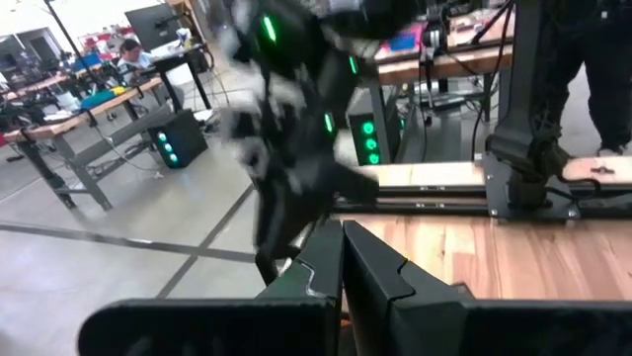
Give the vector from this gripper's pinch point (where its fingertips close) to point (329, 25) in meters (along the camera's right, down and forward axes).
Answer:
(-0.001, -0.141, 0.140)

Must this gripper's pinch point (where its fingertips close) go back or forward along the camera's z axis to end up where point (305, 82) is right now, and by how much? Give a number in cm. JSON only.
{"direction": "forward", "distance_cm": 14.6}

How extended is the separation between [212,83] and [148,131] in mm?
1745

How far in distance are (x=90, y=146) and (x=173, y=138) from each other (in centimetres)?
74.3

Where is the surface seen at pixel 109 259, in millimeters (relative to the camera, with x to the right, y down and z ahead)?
(-1545, 582, 2340)

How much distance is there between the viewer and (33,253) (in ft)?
8.830

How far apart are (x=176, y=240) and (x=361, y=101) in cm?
167.9

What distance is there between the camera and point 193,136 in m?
3.572

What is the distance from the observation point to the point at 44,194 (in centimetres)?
382.7

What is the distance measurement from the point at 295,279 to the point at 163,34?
4.728 metres

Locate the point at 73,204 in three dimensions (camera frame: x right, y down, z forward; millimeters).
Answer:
(-2611, 250, 3375)

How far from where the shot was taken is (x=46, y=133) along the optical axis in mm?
2678

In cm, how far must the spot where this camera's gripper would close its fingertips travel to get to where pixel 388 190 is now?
58.0

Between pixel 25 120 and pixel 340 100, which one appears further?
pixel 25 120

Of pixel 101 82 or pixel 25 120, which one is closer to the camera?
pixel 25 120

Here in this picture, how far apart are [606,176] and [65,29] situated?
15.897 ft

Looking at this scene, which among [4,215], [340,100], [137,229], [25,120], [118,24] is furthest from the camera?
[118,24]

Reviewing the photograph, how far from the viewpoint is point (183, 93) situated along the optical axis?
14.930ft

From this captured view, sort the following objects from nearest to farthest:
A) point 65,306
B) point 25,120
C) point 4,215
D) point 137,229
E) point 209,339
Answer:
point 209,339
point 65,306
point 137,229
point 25,120
point 4,215

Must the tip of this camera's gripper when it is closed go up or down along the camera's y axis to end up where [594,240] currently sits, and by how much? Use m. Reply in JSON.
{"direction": "down", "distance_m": 0.070}

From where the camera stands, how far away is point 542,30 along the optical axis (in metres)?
0.412

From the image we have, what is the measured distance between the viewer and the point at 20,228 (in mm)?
3191

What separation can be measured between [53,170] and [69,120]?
84.9 cm

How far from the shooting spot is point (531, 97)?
0.456 metres

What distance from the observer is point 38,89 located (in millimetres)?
3054

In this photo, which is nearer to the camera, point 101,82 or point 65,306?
point 65,306

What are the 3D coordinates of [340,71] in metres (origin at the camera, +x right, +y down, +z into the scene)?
(0.018, -0.087, 0.255)
